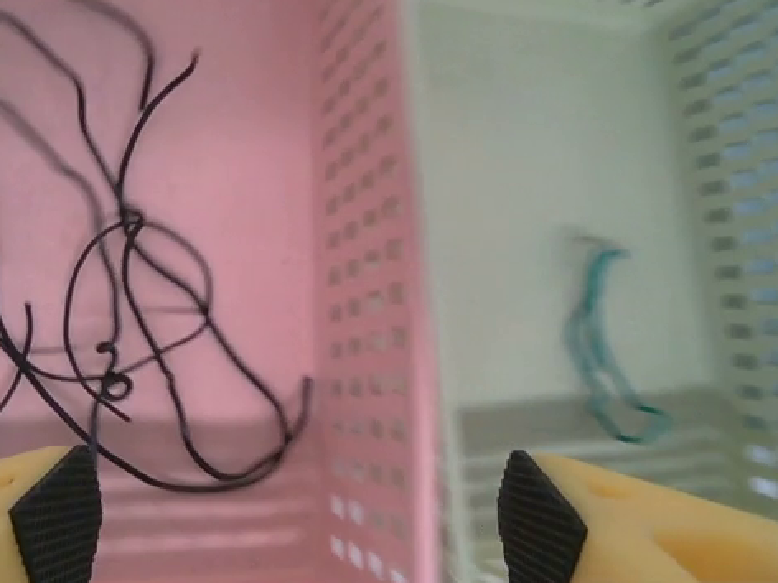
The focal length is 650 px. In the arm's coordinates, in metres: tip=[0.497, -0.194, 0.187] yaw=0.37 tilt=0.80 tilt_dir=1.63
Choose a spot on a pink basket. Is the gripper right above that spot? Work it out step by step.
Pink basket: at (348, 140)
Spot straight below the gripper: (176, 460)
Offset right in the picture ≈ 0.055 m
Offset up in the picture ≈ 0.122 m
Picture right, in the arm's axes = (cos(yaw), sin(yaw)) = (cos(0.37), sin(0.37)) = (0.932, 0.362)
Picture up, in the arm's axes = (-sin(yaw), cos(yaw)) = (-0.362, 0.932)
Move = offset right × picture right + offset up × picture up = 0.055 × (0.932, 0.362) + 0.122 × (-0.362, 0.932) = (0.007, 0.134) m
Goal = tip + move = (0.497, -0.194) + (0.007, 0.134) = (0.504, -0.060) m
Distance to move = √(0.007² + 0.134²) = 0.134 m
Lined up (within 0.02 m)? 0.134 ≥ 0.02, so no
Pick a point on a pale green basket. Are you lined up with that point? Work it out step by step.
Pale green basket: at (711, 140)
Spot straight below the gripper: (176, 460)
Offset right in the picture ≈ 0.258 m
Offset up in the picture ≈ 0.161 m
Picture right, in the arm's axes = (cos(yaw), sin(yaw)) = (cos(0.37), sin(0.37)) = (0.932, 0.362)
Picture up, in the arm's axes = (-sin(yaw), cos(yaw)) = (-0.362, 0.932)
Move = offset right × picture right + offset up × picture up = 0.258 × (0.932, 0.362) + 0.161 × (-0.362, 0.932) = (0.182, 0.243) m
Goal = tip + move = (0.497, -0.194) + (0.182, 0.243) = (0.679, 0.049) m
Distance to move = √(0.182² + 0.243²) = 0.304 m
Lined up (within 0.02 m)? 0.304 ≥ 0.02, so no
